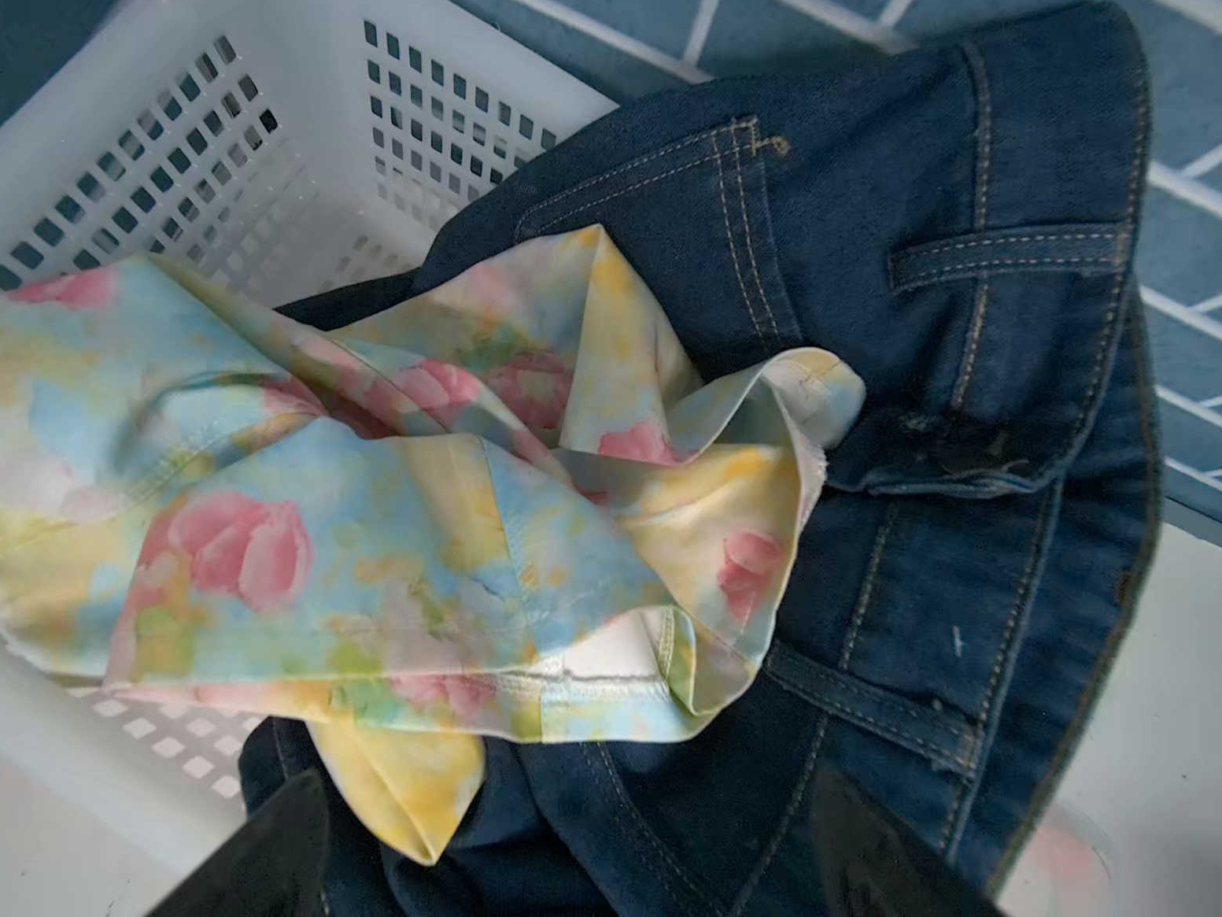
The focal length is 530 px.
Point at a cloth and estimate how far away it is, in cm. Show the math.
Position in the image: (435, 525)
Opposite edges: (15, 291), (755, 669)
Span in pixels = √((755 - 15)² + (669 - 291)²) = 831 px
Physical span ≈ 26.1 cm
Distance = focal length · physical span / span in pixels = 530 · 26.1 / 831 = 16.6 cm
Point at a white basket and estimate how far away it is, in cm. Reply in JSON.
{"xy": [272, 127], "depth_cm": 25.8}
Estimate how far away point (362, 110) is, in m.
0.251
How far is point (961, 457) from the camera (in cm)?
17.6
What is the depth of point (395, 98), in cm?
24.0
